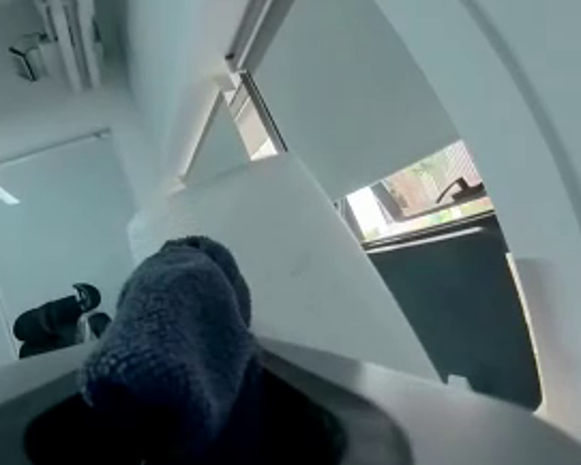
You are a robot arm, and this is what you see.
Which lies at the greater depth: the spot at [168, 67] or the spot at [24, 249]? Answer in a sentence.
It's the spot at [24, 249].
Identify the one closer to the camera: the spot at [333, 11] or the spot at [500, 151]. Answer in a sentence.
The spot at [500, 151] is closer.
Which sits closer to the camera, the spot at [97, 226] or the spot at [144, 343], in this frame? Tell me briefly.
Closer: the spot at [144, 343]
For this image, determine the depth of the spot at [206, 418]. Answer in a sentence.
I'd estimate 0.066 m.
What is the distance between the spot at [206, 418] and the spot at [500, 151], measured point to point? Answer in a sentence.
It comes to 0.437 m.
need distance the spot at [168, 67] to the spot at [24, 249]
Tell me briefly.
approx 2.022 m
